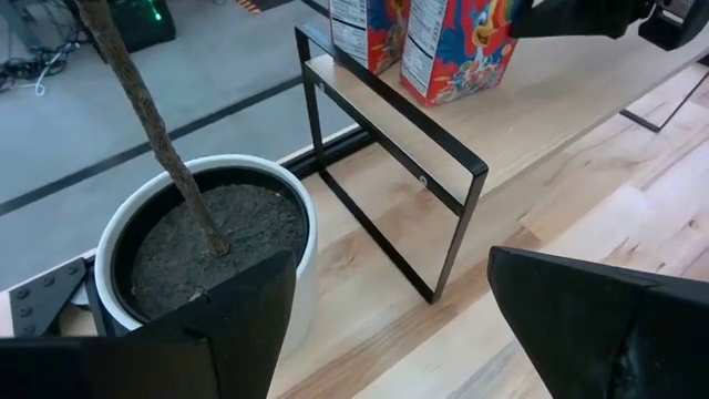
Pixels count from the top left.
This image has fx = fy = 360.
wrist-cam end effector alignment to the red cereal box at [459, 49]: right: 2.2 in, up: 2.8 in
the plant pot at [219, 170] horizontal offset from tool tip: left: 4.4 in
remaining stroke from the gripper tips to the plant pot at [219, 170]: 6.2 in
